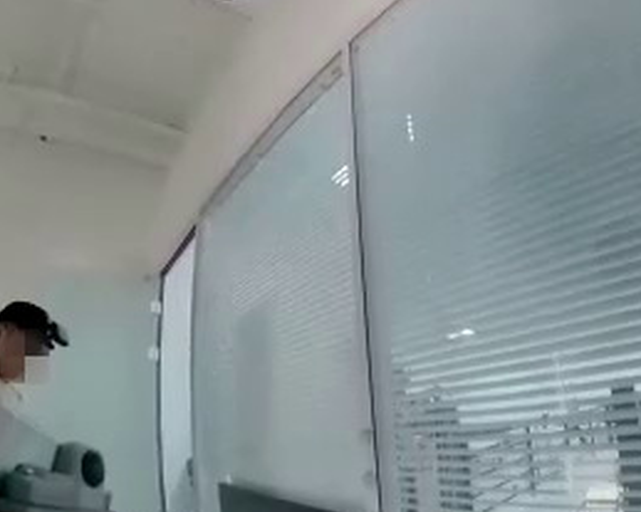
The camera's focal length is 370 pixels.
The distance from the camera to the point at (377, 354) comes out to 28.8 in.
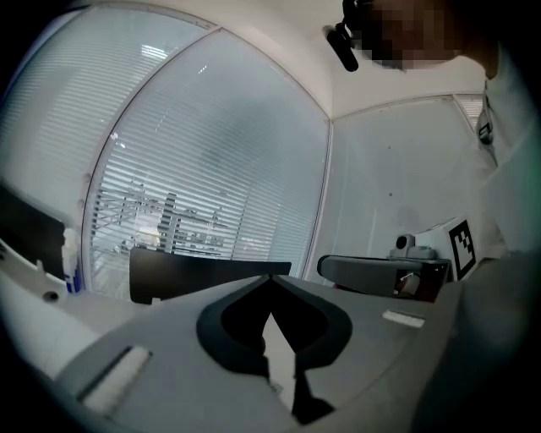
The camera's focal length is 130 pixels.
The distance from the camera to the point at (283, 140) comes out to 25.9 in.
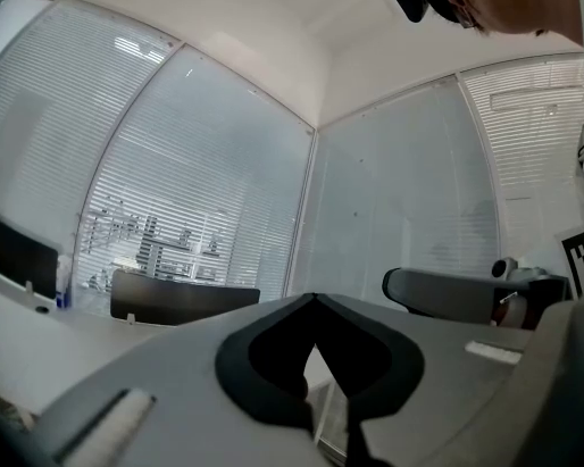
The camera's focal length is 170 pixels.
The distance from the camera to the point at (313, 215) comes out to 44.7 in.
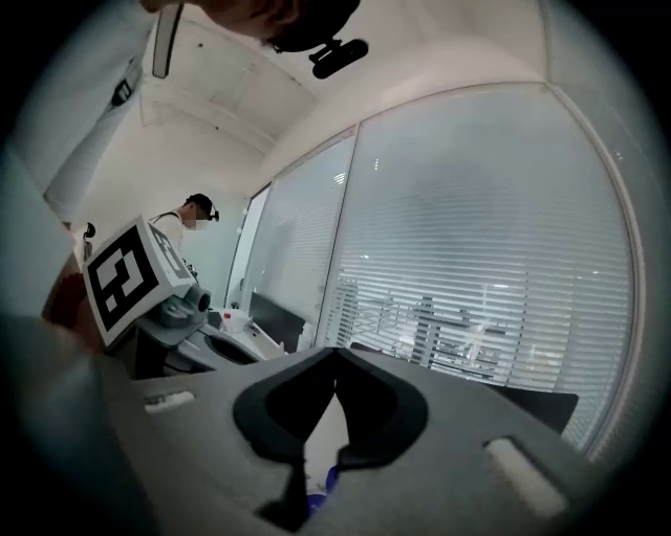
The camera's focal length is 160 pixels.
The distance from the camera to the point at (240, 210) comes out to 86.4 in.
